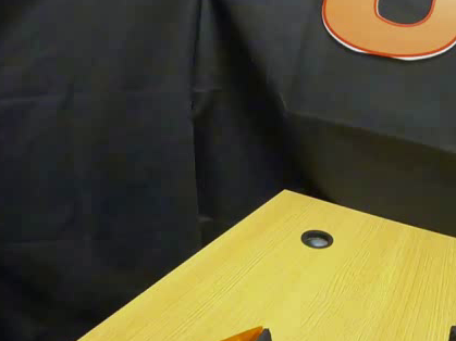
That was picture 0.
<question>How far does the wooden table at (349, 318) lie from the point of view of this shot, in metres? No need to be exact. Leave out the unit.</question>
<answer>0.37</answer>
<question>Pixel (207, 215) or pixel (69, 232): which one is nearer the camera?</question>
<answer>pixel (69, 232)</answer>
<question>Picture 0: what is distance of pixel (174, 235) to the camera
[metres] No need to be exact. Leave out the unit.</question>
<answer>0.82</answer>
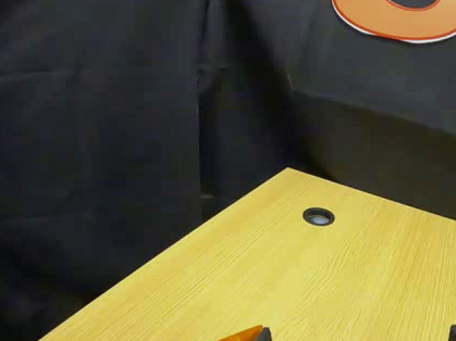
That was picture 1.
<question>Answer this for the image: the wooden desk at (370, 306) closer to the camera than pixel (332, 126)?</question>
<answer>Yes.</answer>
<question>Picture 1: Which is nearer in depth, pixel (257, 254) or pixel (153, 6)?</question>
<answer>pixel (257, 254)</answer>
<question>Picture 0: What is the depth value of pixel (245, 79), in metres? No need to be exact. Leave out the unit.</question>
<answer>0.69</answer>
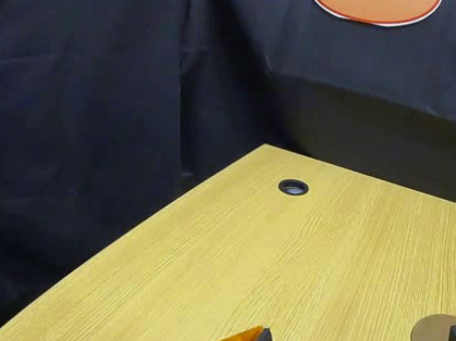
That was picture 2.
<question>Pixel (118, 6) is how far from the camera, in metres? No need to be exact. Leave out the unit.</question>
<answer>0.62</answer>
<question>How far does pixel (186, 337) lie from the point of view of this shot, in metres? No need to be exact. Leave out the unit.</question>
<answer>0.36</answer>
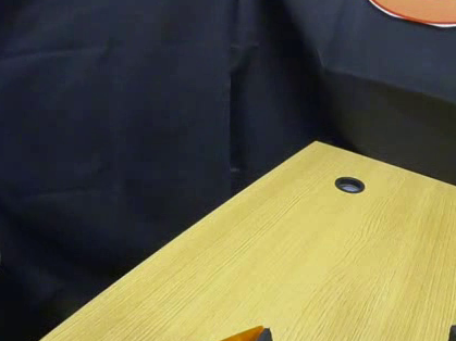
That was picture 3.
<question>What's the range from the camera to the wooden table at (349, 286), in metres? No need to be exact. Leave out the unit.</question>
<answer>0.37</answer>
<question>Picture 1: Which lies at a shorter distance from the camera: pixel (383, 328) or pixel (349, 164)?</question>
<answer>pixel (383, 328)</answer>
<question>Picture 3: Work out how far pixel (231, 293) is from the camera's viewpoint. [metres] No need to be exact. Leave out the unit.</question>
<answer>0.36</answer>
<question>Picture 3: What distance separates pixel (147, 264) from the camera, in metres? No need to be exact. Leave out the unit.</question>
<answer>0.40</answer>
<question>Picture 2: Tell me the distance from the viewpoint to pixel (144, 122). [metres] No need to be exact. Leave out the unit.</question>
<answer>0.77</answer>
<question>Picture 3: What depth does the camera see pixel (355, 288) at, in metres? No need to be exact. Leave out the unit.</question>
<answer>0.36</answer>
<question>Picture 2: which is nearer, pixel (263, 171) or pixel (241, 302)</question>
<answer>pixel (241, 302)</answer>
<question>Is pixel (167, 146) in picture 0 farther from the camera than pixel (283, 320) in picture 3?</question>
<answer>Yes.</answer>
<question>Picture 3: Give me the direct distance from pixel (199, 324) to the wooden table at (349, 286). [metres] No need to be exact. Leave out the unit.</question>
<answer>0.18</answer>
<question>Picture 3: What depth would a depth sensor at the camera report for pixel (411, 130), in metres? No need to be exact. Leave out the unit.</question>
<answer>0.59</answer>
